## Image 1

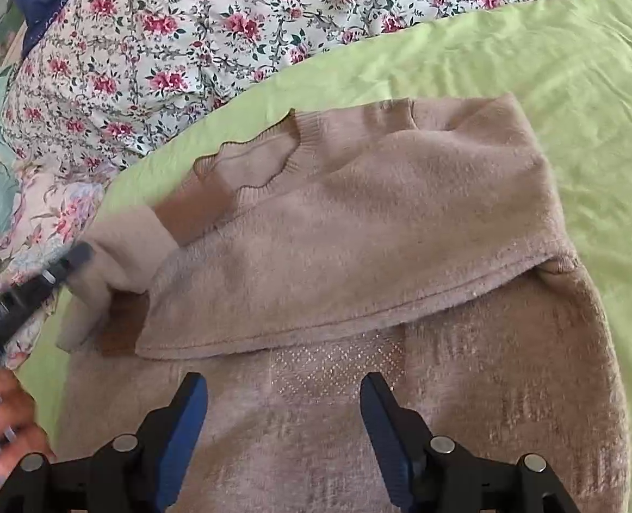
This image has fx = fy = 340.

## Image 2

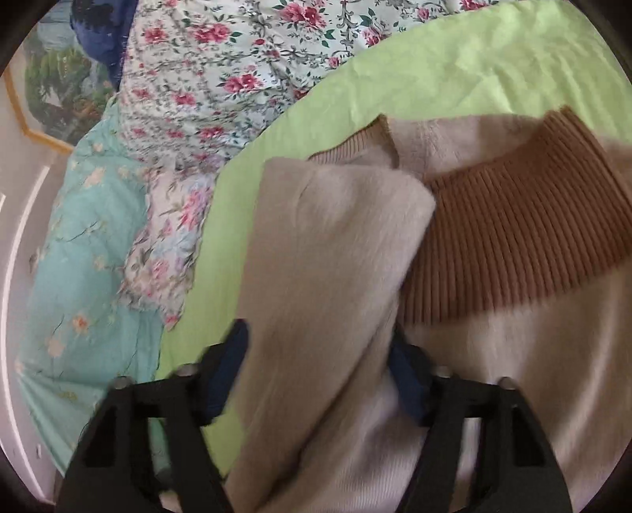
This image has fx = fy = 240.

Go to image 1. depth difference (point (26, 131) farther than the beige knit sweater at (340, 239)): 22.0 cm
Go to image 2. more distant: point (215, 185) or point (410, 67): Point (215, 185)
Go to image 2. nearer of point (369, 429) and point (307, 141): Point (369, 429)
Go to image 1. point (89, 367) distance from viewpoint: 28.1 cm
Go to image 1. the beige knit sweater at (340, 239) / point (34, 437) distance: 25.7 cm
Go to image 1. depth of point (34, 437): 14.0 cm
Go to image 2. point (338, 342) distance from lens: 9.9 cm
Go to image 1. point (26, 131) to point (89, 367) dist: 52.8 cm
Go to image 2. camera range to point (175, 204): 48.5 cm
